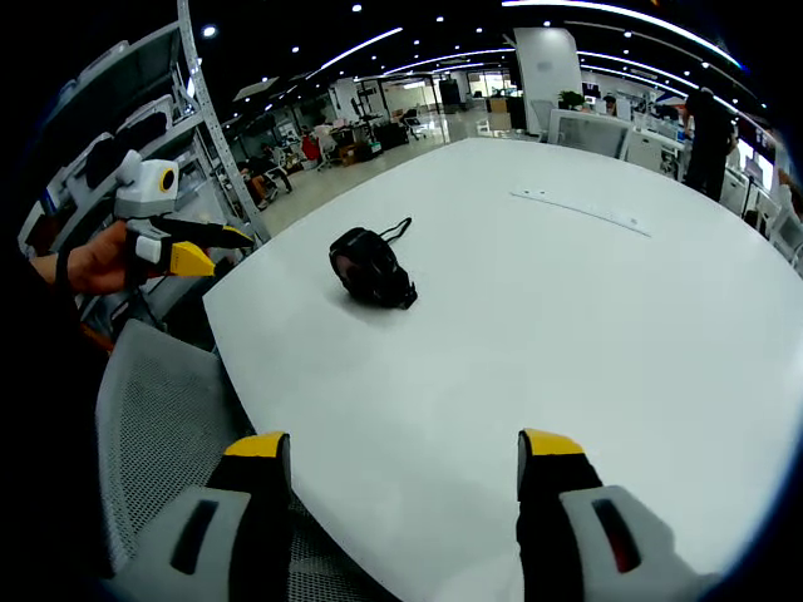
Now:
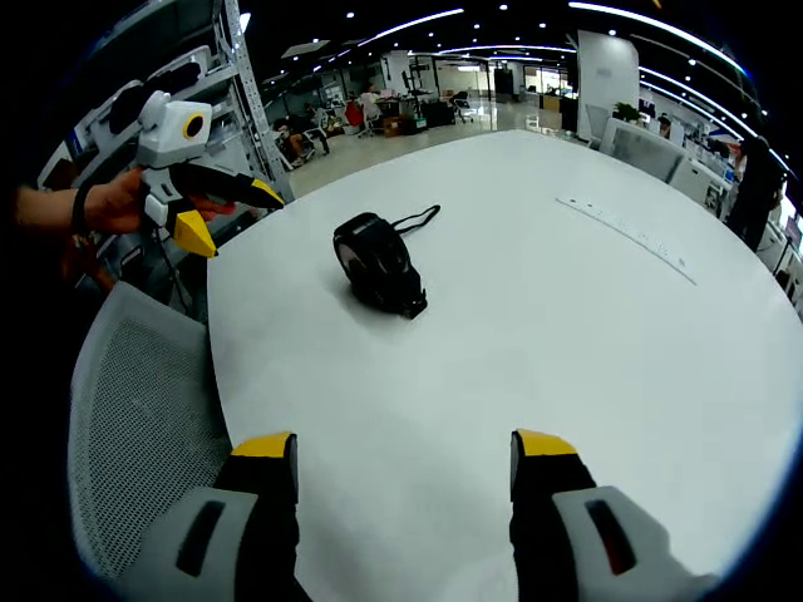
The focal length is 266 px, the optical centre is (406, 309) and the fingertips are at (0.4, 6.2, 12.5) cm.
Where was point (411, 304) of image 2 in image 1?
[404, 297]
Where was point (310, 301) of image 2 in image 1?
[314, 312]
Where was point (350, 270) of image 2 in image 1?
[348, 277]
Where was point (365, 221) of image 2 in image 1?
[356, 234]
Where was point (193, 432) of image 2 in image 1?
[219, 447]
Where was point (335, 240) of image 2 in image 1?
[331, 254]
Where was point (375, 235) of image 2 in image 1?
[366, 243]
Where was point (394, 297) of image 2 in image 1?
[390, 292]
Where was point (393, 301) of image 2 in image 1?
[388, 297]
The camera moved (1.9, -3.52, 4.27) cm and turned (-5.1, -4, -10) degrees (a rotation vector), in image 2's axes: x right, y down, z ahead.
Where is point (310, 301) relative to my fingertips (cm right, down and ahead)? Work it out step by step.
Match in image 1: (314, 312)
Lens distortion: small
With the camera's turn undone = (314, 312) rotated by (5.1, 4, 10) degrees = (337, 274)
Parallax in x = 337 - 310 = 27 px
Pixels from centre = 337 - 406 = -69 px
Depth = (focal length · move right - pixels from centre · move ahead) / parallax = (266 · 1.9 - (-69) · 4.27) / 27 = (505.4 - (-294.63)) / 27 = 800.03 / 27 = 29.6 cm
Right of the camera ≈ -11.1 cm
Down from the camera ≈ -1.0 cm
From the fingertips = (right, down, depth) - fingertips = (-11.1, -1.0, 29.6) - (0.4, 6.2, 12.5) = (-11.5, -7.2, 17.1) cm
Would closing now pinch that exact spot? no
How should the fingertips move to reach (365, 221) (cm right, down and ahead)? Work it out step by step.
Match in image 1: (356, 234)
Lens distortion: small
With the camera's turn undone = (356, 234) rotated by (5.1, 4, 10) degrees = (390, 202)
Parallax in x = 390 - 365 = 25 px
Pixels from centre = 390 - 406 = -16 px
Depth = (focal length · move right - pixels from centre · move ahead) / parallax = (266 · 1.9 - (-16) · 4.27) / 25 = (505.4 - (-68.32)) / 25 = 573.72 / 25 = 22.9 cm
Right of the camera ≈ -3.6 cm
Down from the camera ≈ -8.0 cm
From the fingertips = (right, down, depth) - fingertips = (-3.6, -8.0, 22.9) - (0.4, 6.2, 12.5) = (-4.0, -14.2, 10.4) cm
Would closing now pinch that exact spot? no
